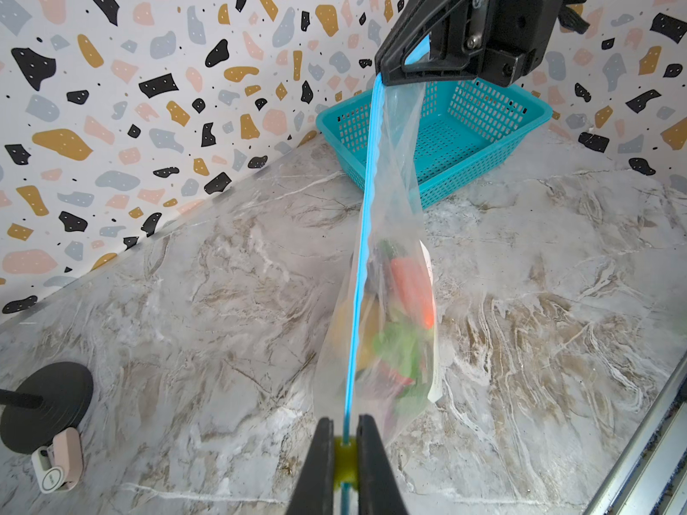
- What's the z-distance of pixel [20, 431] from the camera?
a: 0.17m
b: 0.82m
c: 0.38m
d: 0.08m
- c
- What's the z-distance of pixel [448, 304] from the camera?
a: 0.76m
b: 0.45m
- b
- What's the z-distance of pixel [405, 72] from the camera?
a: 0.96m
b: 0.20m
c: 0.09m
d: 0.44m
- b
